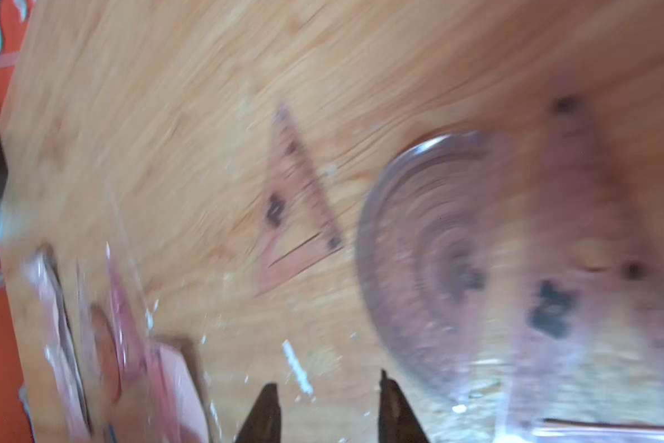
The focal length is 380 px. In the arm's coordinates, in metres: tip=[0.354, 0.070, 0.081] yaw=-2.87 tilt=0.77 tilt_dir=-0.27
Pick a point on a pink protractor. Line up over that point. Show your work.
Pink protractor: at (422, 262)
Spot straight below the gripper: (446, 312)
Error right in the image ≈ -0.011 m
Error up in the image ≈ 0.018 m
Image right, in the arm's axes = (cos(yaw), sin(yaw)) = (cos(-2.87), sin(-2.87)) = (-0.963, -0.268)
Image up, in the arm's axes = (-sin(yaw), cos(yaw)) = (0.268, -0.963)
Move = error right × image right + error up × image up = -0.011 × (-0.963, -0.268) + 0.018 × (0.268, -0.963) = (0.015, -0.014) m
Target = tip + move = (0.354, 0.070) + (0.015, -0.014) = (0.369, 0.056) m
Length of the move = √(0.015² + (-0.014)²) = 0.021 m
Already lined up (within 0.02 m)? 0.021 ≥ 0.02, so no
